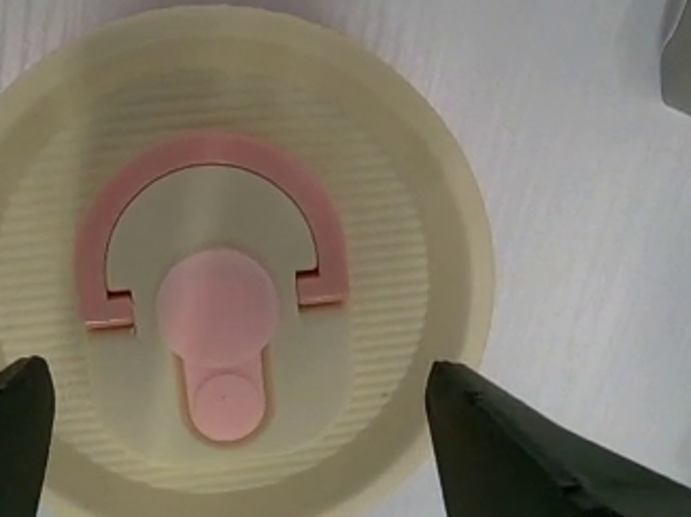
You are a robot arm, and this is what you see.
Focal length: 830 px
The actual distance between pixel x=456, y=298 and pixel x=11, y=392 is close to 9.2 cm.
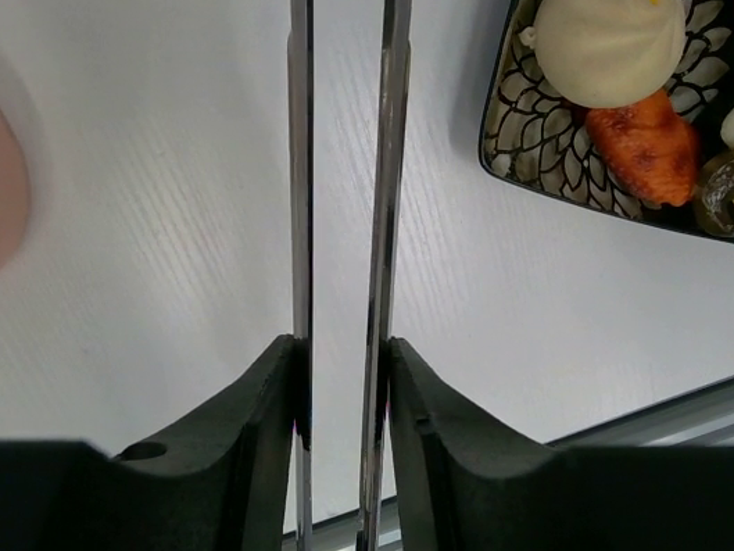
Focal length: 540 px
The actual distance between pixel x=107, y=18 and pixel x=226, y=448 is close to 21.6 cm.
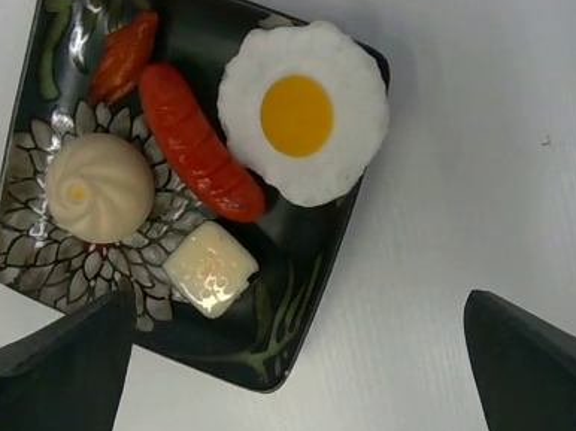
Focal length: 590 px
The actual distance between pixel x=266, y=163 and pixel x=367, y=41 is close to 8.1 cm.
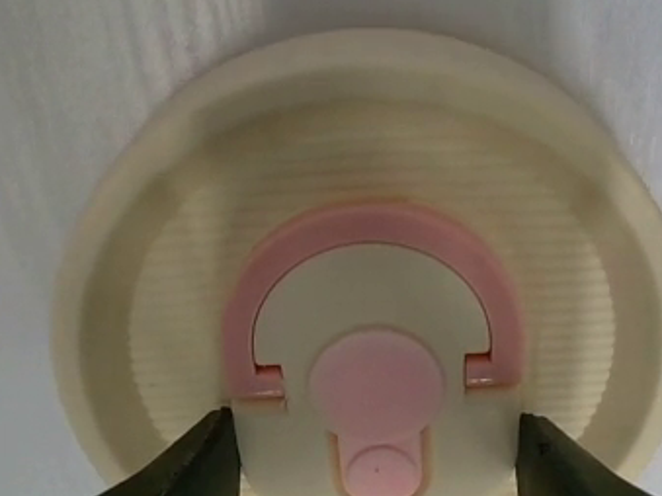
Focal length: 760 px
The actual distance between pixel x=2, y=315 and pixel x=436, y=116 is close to 10.2 cm.
